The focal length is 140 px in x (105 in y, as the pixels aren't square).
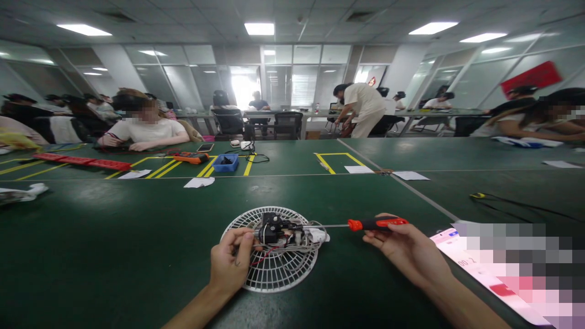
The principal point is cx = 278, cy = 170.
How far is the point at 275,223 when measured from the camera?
10.11 inches

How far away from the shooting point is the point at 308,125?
5.407 meters

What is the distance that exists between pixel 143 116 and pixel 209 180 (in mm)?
914

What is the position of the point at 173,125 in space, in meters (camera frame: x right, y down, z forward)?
(-0.850, -0.486, 1.170)

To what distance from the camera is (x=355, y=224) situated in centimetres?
26.0

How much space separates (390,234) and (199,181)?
616 mm

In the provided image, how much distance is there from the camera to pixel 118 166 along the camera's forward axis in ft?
2.107

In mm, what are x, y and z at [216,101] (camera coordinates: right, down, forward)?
(-941, -1373, 2177)

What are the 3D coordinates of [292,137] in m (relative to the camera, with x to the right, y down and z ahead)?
(0.116, -0.355, 1.192)

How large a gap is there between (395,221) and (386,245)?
0.231 ft

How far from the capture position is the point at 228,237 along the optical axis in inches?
9.92

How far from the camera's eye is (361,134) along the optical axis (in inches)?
81.02

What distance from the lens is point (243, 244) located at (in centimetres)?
25.0

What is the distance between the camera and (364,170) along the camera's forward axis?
652 mm

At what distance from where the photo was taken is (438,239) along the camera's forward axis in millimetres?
323
